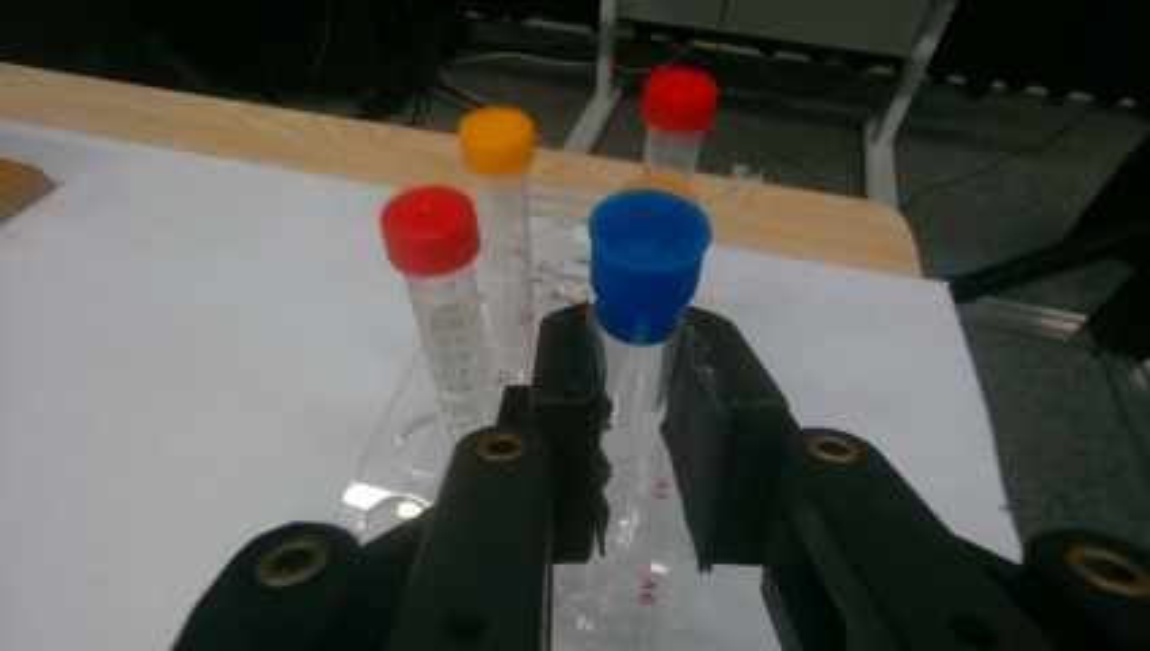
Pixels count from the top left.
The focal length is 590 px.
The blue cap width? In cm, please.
1.2 cm
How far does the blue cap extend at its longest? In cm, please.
1.9 cm
